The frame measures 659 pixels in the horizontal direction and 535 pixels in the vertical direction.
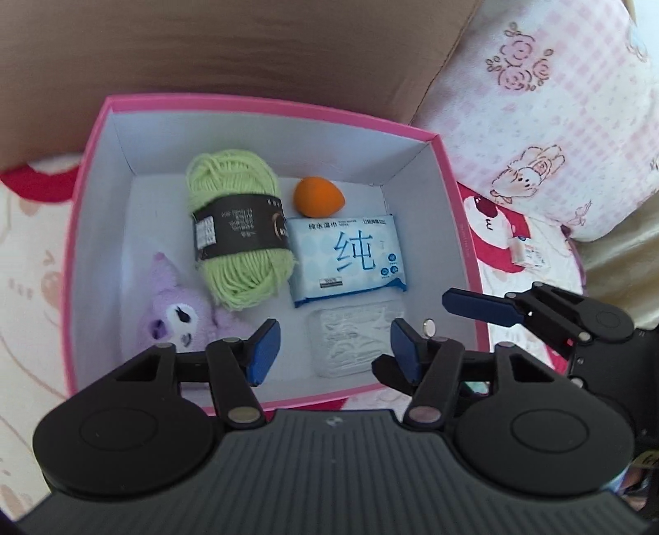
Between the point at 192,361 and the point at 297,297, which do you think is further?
the point at 297,297

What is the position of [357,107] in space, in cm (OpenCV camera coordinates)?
(2.3, -13.4, 25.8)

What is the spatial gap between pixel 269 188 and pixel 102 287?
5.97 inches

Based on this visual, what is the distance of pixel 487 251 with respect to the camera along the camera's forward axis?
39.5 cm

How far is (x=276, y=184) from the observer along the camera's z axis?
0.24 m

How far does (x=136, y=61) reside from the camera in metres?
0.17

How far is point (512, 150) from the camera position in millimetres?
342

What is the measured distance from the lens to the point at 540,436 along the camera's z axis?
0.145 feet

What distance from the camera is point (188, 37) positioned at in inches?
6.69

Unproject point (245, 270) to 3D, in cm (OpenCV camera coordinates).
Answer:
(-6.0, 1.1, 20.8)

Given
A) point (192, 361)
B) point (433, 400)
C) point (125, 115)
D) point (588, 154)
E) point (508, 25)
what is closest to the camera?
point (433, 400)

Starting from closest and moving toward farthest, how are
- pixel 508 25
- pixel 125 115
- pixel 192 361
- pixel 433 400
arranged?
pixel 433 400, pixel 192 361, pixel 125 115, pixel 508 25

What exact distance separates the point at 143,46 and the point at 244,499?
0.27 meters

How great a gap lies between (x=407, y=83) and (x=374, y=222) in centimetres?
14.4

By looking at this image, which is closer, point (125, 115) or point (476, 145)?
point (125, 115)

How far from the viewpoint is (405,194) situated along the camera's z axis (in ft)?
1.03

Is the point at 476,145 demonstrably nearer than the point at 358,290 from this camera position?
No

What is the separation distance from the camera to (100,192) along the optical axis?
0.17m

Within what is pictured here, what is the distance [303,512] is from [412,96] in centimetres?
31.8

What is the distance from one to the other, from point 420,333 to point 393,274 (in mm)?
66

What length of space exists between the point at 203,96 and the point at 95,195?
0.10 metres

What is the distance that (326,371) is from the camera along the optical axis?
25.6 cm

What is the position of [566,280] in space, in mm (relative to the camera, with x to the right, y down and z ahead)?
(442, 50, 457)
